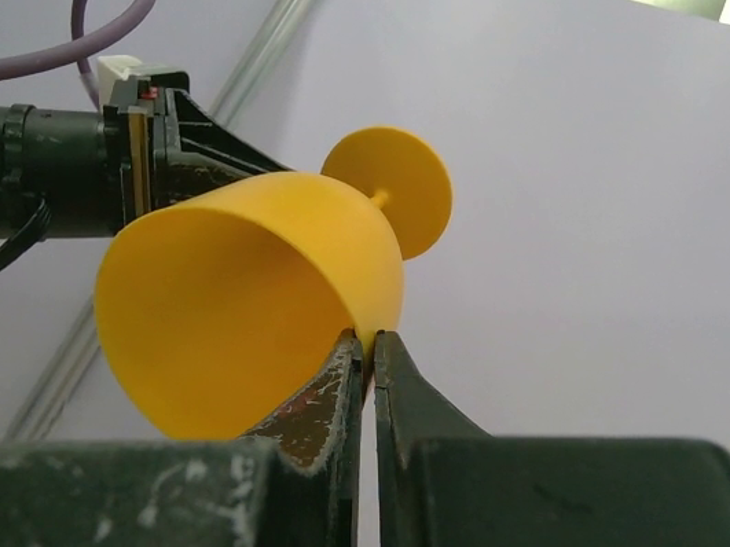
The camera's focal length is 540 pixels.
1. Say whether pixel column 637, row 348 sits closer to the lens than pixel column 600, row 13 does.
yes
2. depth of pixel column 587, row 395
Give it in centimeters.
52.8 cm
3. What's the distance to pixel column 694, row 325 from the camera position, in centimeters?
50.3 cm
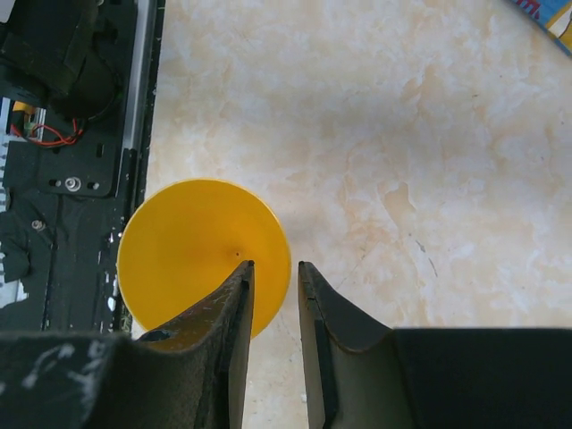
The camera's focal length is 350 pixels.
4. Say whether pixel column 44, row 100 sits closer to the lens than pixel column 79, row 132 does.
yes
5. depth of pixel column 547, row 64
Give it in centimeters.
35.1 cm
6. What's the distance to pixel column 348, row 89 from the camera position, in centimeters?
34.5 cm
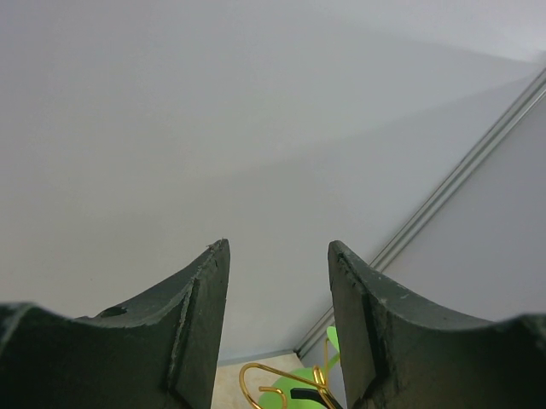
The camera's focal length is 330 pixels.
7. Say whether pixel column 28, row 227 sits closer to the lens than pixel column 79, row 58 does.
no
8. depth of pixel column 230, row 133
Give it in centimeters.
39.4 cm
9. What's the distance to pixel column 212, row 187 from the camera position, in centimeters?
43.0 cm
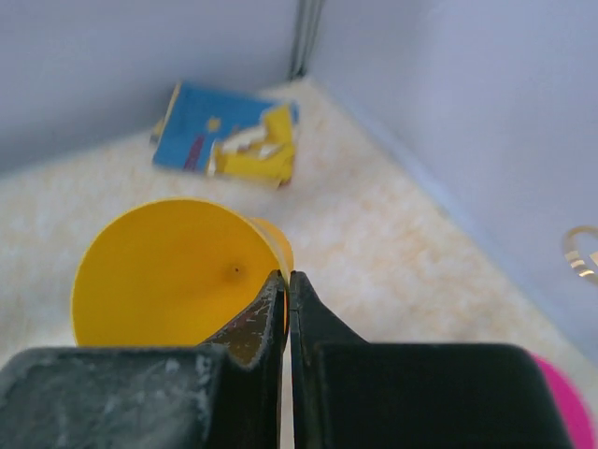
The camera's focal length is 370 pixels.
10. Say whether pixel column 52, row 261 sits closer to the lens than pixel column 194, row 31 does.
yes
11. depth of pixel column 249, row 141
Give it in centimeters.
65.8 cm
12. What's the distance to pixel column 124, row 81 from the camera position, in centimeters?
63.1 cm
